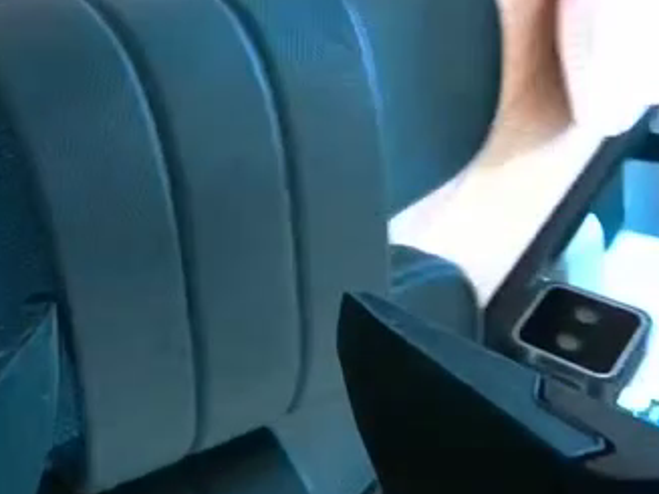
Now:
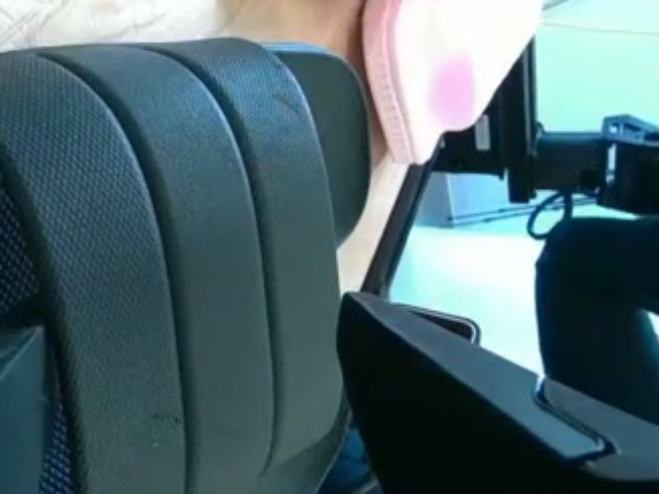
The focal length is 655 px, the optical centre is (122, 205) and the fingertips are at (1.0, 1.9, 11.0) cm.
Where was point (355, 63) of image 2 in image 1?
[548, 16]
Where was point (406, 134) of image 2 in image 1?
[593, 98]
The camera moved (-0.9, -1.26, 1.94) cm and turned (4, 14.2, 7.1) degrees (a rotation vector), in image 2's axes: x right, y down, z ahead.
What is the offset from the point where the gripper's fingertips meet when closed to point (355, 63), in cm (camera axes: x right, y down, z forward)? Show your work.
Same point in image 1: (548, 16)
Lens distortion: small, but there's too little parallax to triangulate reliably
Estimated depth ~ 31.4 cm
Right of the camera = (x - centre x) * depth / focal length = (355 - 122) * 31.4 / 655 = 11.2 cm
Down from the camera = (y - centre y) * depth / focal length = (63 - 205) * 31.4 / 655 = -6.8 cm
Offset = (right, down, depth) - fingertips = (11.2, -6.8, 31.4) - (1.0, 1.9, 11.0) = (10.2, -8.7, 20.4) cm
Between the fingers? no
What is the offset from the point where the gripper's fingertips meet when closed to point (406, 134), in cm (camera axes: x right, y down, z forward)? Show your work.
Same point in image 1: (593, 98)
Lens distortion: too large to triangulate
Estimated depth ~ 30.7 cm
Right of the camera = (x - centre x) * depth / focal length = (406 - 122) * 30.7 / 655 = 13.3 cm
Down from the camera = (y - centre y) * depth / focal length = (134 - 205) * 30.7 / 655 = -3.3 cm
Offset = (right, down, depth) - fingertips = (13.3, -3.3, 30.7) - (1.0, 1.9, 11.0) = (12.3, -5.2, 19.7) cm
Between the fingers? no
